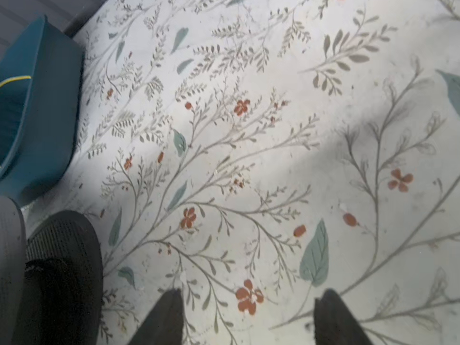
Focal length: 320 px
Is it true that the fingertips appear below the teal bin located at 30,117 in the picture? Yes
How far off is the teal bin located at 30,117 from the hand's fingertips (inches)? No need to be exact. Approx. 14 inches
